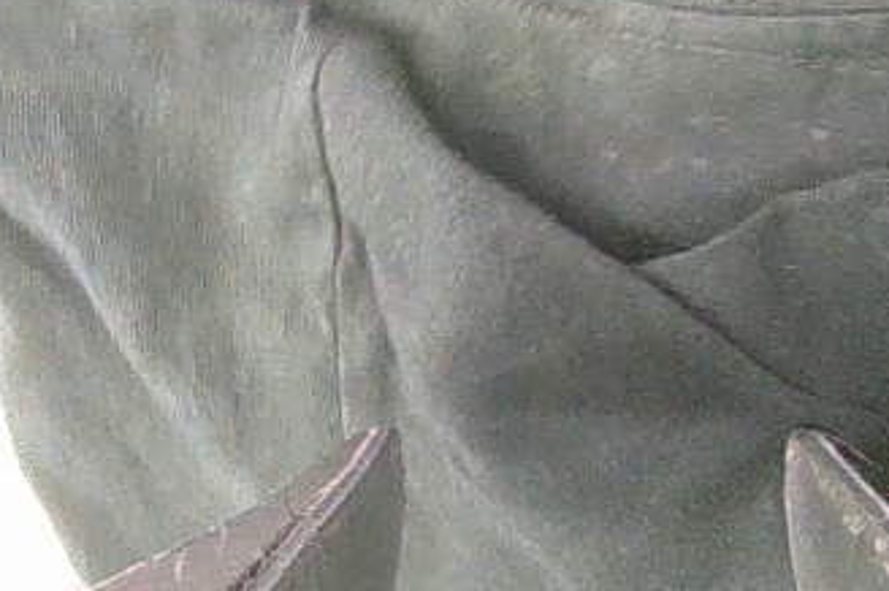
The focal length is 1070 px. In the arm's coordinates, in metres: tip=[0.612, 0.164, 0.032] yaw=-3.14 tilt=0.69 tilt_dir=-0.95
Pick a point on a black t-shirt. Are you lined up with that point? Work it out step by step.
Black t-shirt: pixel (361, 66)
Going straight down, the gripper lands at: (594, 454)
Offset right in the picture ≈ -0.040 m
Offset up in the picture ≈ 0.051 m
Picture right, in the arm's axes = (cos(yaw), sin(yaw)) = (cos(-3.14), sin(-3.14)) = (-1.000, -0.002)
Picture up, in the arm's axes = (-sin(yaw), cos(yaw)) = (0.002, -1.000)
Move = offset right · picture right + offset up · picture up = -0.040 · (-1.000, -0.002) + 0.051 · (0.002, -1.000) = (0.040, -0.051) m
Target = tip + move = (0.612, 0.164) + (0.040, -0.051) = (0.652, 0.113) m
Length of the move = √(0.040² + (-0.051)²) = 0.065 m
Lined up (within 0.02 m)? 0.065 ≥ 0.02, so no
